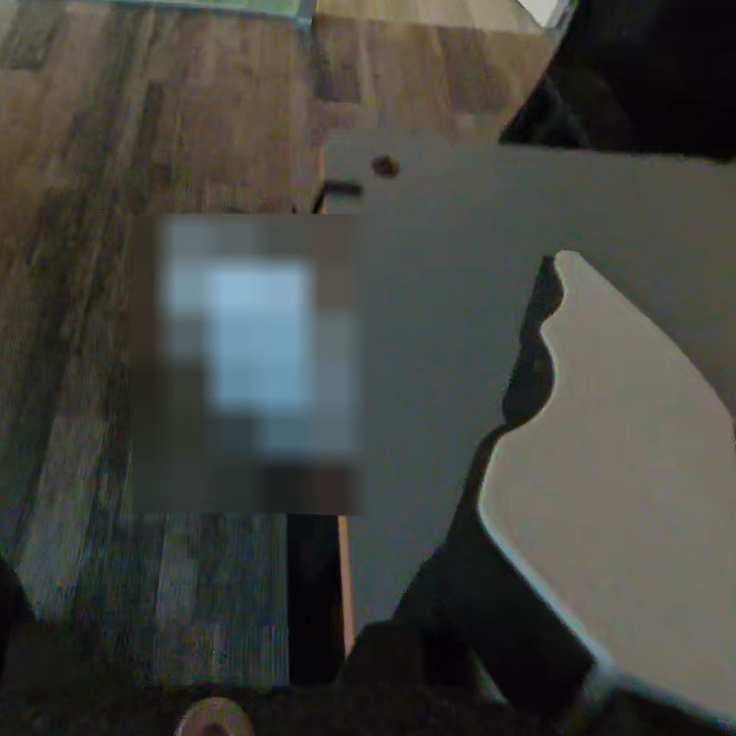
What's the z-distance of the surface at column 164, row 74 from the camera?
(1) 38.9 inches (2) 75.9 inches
2
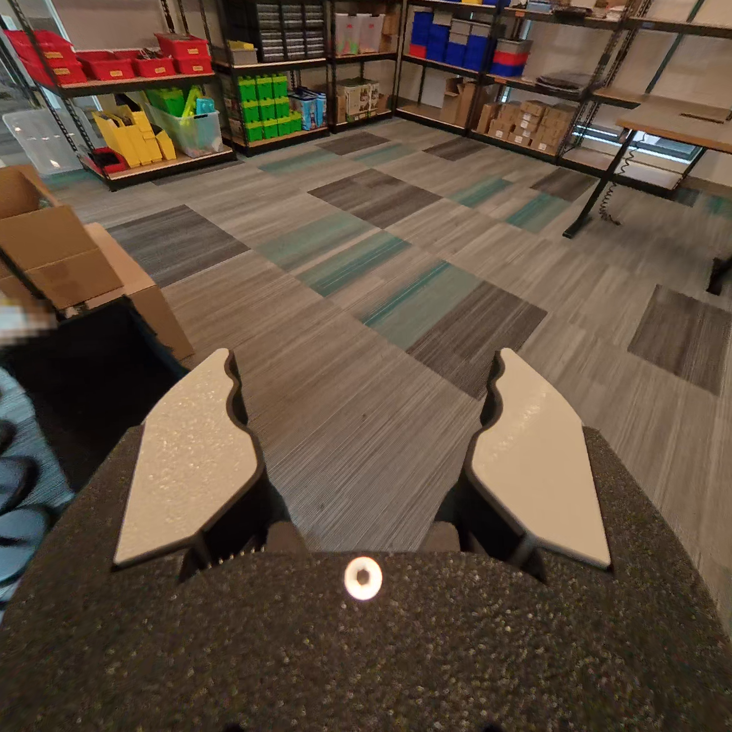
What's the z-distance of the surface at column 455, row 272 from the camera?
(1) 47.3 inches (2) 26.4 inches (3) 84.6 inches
3
